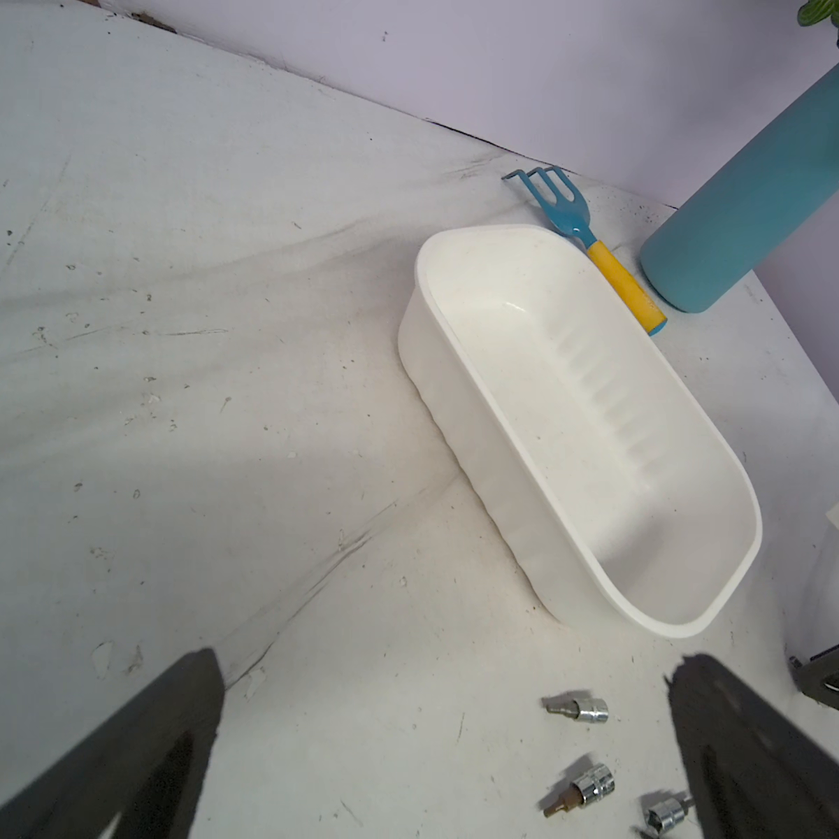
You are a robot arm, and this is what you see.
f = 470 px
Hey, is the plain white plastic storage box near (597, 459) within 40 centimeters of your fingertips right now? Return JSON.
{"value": true}
